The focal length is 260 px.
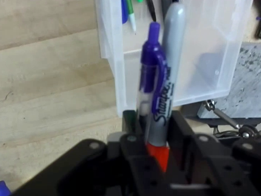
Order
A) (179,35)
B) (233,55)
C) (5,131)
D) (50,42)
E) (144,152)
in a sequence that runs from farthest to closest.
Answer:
(5,131) → (233,55) → (50,42) → (179,35) → (144,152)

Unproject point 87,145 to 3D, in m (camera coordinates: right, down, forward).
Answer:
(-0.020, 0.022, 0.117)

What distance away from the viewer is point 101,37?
38.1 centimetres

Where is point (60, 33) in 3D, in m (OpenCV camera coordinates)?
(-0.098, -0.090, 0.360)

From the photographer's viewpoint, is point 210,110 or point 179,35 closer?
point 179,35

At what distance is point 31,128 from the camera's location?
1.451 feet

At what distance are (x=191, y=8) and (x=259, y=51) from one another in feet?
0.498

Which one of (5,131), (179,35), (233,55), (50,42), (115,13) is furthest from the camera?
(5,131)

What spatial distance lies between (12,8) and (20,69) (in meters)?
0.089

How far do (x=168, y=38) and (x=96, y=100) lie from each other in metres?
0.320

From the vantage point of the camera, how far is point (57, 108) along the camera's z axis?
1.423ft

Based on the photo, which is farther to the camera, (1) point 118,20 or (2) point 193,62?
(2) point 193,62

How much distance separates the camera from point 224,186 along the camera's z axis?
0.298ft

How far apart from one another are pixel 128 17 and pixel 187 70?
14.5 cm

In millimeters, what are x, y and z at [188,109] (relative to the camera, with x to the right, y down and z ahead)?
(111, 23, 520)

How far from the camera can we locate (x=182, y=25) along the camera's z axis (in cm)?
13.7

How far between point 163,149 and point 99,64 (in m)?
0.265

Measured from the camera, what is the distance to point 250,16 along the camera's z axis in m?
0.437

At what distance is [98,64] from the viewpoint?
407 mm

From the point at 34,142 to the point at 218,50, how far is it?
1.173 feet

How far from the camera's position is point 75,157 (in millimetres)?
108

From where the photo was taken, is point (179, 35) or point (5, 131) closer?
point (179, 35)

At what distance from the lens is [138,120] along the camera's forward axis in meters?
0.156
